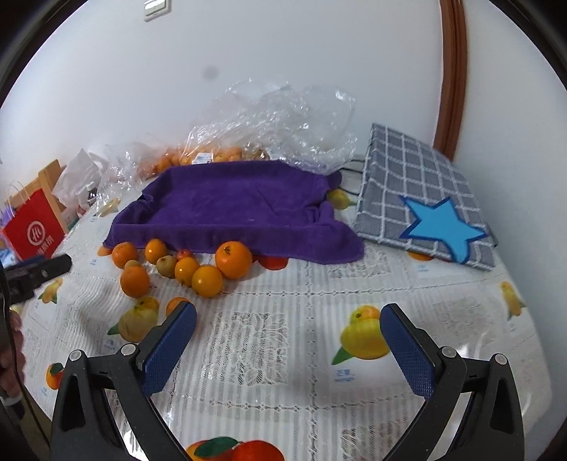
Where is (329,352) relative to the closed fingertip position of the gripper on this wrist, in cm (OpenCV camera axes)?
(3.7, 6.4, 4.8)

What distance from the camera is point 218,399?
143mm

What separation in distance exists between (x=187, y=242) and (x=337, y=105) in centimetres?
33.1

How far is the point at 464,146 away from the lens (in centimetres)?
40.8

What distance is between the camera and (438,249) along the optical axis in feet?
0.794

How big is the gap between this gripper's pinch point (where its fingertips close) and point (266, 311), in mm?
94

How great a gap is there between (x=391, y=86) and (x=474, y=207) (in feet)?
1.248

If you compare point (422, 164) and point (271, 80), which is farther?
point (271, 80)

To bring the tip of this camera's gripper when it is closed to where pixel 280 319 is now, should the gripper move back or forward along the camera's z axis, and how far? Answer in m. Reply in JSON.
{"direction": "forward", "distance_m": 0.077}

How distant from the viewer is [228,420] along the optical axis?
0.130 metres

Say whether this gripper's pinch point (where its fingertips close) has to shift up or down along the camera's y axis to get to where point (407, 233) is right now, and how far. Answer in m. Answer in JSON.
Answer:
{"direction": "up", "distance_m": 0.048}

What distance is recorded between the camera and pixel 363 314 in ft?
0.677

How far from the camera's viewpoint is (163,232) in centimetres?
26.3

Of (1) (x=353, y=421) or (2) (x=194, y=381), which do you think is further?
(2) (x=194, y=381)

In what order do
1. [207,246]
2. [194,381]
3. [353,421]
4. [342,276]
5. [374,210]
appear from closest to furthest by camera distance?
1. [353,421]
2. [194,381]
3. [342,276]
4. [207,246]
5. [374,210]

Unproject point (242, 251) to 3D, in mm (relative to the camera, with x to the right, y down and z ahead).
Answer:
(-49, 11, 234)

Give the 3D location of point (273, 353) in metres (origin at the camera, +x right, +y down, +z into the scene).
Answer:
(-0.013, 0.101, 0.179)

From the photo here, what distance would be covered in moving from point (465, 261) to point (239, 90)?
0.509 m

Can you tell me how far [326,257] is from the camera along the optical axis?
0.837 ft

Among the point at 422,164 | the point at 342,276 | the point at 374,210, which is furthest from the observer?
the point at 422,164

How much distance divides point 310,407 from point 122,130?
0.833 meters

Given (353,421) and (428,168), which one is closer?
(353,421)

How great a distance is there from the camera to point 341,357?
17.3cm

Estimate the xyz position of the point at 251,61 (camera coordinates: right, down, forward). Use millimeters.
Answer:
(-91, -450, 404)

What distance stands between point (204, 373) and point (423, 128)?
0.730 metres

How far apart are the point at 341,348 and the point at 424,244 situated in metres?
0.177

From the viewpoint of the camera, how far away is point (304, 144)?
409mm
